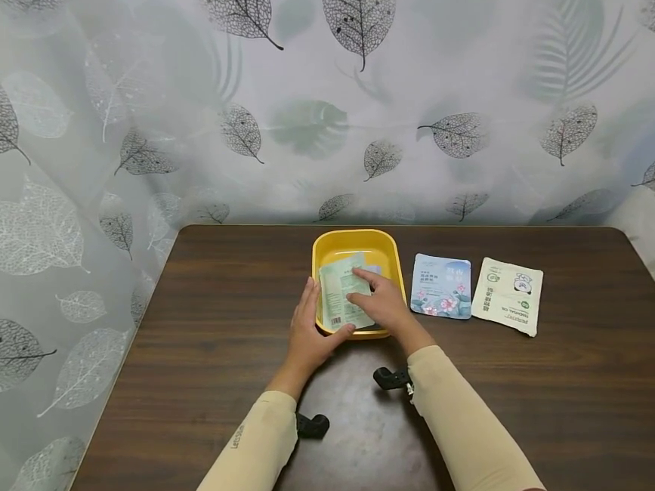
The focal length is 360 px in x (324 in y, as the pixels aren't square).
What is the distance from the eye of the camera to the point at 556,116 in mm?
602

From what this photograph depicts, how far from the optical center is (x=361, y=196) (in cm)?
80.0

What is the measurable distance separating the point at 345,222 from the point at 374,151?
0.252 meters

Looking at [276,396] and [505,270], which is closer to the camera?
[276,396]

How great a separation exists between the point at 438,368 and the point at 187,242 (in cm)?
62.3

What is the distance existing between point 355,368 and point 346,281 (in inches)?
6.66

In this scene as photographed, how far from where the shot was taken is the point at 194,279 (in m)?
0.761

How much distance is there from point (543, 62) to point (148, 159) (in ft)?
2.273

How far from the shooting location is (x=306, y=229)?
897 mm

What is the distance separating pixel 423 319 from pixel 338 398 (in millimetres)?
222

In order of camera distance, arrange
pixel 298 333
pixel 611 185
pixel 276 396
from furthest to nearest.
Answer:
pixel 611 185 > pixel 298 333 > pixel 276 396

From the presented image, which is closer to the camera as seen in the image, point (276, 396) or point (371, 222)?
point (276, 396)

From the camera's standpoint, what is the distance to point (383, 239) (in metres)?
0.687

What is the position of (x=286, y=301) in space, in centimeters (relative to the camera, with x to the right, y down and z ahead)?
(-8.0, 12.3, 71.5)

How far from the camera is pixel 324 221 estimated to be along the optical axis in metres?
0.894

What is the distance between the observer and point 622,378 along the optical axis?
550mm

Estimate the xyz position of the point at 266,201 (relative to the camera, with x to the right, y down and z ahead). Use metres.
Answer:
(-0.139, -0.111, 0.825)

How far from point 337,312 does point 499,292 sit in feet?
1.043

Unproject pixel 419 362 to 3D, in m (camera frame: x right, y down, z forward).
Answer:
(0.127, 0.179, 0.486)

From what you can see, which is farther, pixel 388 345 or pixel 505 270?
pixel 505 270

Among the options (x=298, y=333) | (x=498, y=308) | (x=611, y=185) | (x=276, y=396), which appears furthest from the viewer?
(x=611, y=185)

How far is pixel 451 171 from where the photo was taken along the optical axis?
28.99 inches

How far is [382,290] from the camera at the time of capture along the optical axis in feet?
1.856
